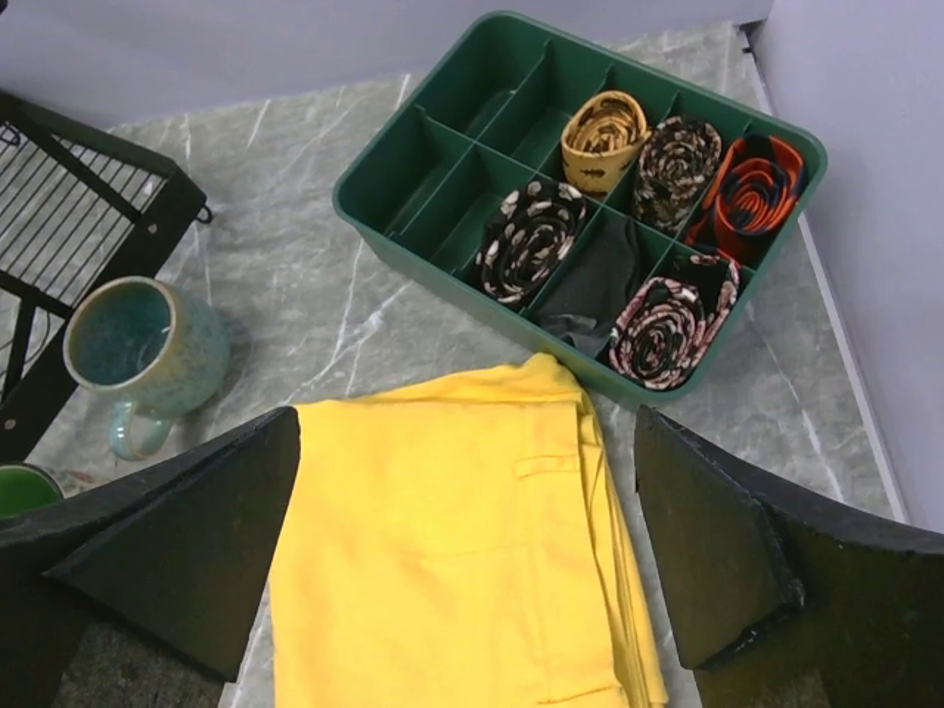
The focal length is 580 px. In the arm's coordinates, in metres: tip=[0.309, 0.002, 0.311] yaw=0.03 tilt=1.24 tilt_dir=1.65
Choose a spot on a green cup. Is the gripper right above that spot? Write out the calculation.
Green cup: at (27, 487)
Going straight down, the gripper lands at: (533, 516)
Error right in the picture ≈ -0.340 m
Error up in the picture ≈ 0.014 m
Picture right, in the arm's axes = (cos(yaw), sin(yaw)) = (cos(0.03), sin(0.03)) = (1.000, 0.030)
Picture up, in the arm's axes = (-sin(yaw), cos(yaw)) = (-0.030, 1.000)
Move = error right × picture right + error up × picture up = -0.340 × (1.000, 0.030) + 0.014 × (-0.030, 1.000) = (-0.340, 0.004) m
Goal = tip + move = (0.309, 0.002) + (-0.340, 0.004) = (-0.031, 0.006) m
Distance to move = √((-0.340)² + 0.004²) = 0.340 m
Lined up (within 0.02 m)? 0.340 ≥ 0.02, so no
